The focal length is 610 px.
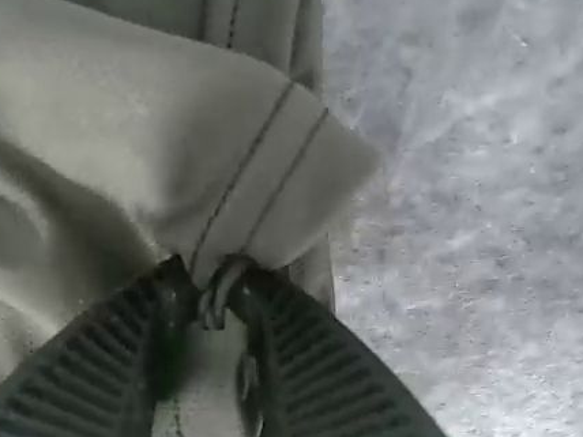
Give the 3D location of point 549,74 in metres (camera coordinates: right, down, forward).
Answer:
(0.060, -0.034, 0.145)

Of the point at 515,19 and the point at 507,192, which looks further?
the point at 507,192

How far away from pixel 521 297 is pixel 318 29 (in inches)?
4.33

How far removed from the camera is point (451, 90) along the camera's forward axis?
0.148 metres

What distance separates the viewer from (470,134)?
0.512 feet

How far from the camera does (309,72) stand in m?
0.139

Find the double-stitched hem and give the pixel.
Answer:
(260,165)

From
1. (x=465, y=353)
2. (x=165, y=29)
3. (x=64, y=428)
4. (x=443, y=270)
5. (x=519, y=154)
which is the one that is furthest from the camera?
(x=465, y=353)

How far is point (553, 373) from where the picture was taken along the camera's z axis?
0.716 feet

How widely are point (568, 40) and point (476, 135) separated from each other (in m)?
0.030

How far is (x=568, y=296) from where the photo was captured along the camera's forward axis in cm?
19.4

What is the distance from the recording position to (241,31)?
0.413 feet

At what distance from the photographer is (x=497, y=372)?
0.715 ft

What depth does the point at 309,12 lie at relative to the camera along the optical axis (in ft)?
0.420

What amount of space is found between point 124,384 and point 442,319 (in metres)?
0.129

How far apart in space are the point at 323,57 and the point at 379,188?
0.137ft

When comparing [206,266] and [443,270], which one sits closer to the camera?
[206,266]

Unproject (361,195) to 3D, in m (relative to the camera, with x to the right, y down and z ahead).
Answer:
(0.019, -0.006, 0.169)
